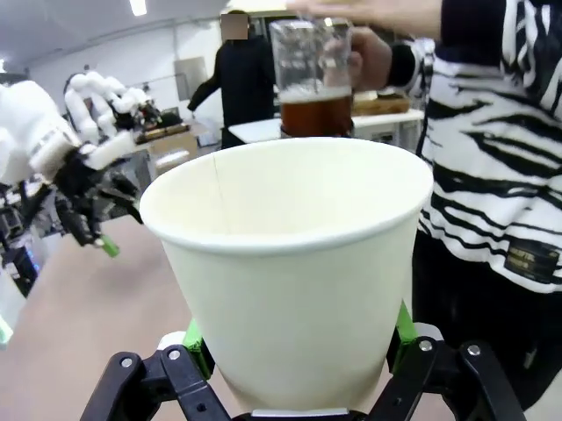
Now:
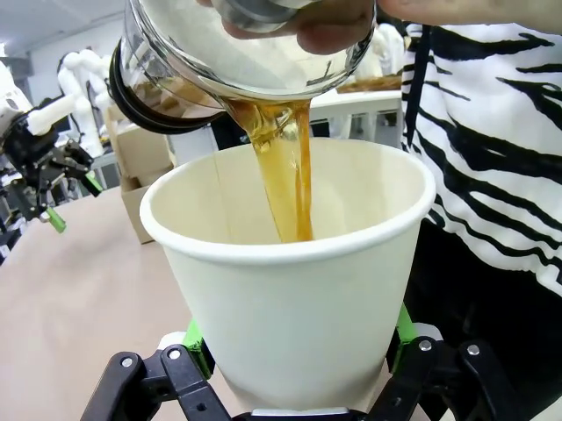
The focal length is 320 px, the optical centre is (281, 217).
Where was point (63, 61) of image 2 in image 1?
[70, 82]
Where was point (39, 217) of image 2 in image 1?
[92, 243]
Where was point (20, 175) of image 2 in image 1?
[72, 204]
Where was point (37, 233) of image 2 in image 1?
[68, 255]
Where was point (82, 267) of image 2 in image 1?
[128, 287]
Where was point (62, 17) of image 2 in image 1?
[61, 35]
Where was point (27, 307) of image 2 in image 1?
[78, 325]
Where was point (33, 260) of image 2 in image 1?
[72, 280]
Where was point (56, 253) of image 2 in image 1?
[96, 274]
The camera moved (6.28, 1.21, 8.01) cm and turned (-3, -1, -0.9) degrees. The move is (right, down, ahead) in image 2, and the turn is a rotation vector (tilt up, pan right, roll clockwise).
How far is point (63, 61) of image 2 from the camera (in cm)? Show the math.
Same point in image 1: (70, 82)
Lens distortion: too large to triangulate
Depth ≈ 151.1 cm
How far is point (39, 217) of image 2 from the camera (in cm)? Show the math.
Same point in image 1: (92, 243)
Lens distortion: too large to triangulate
Depth ≈ 35.4 cm
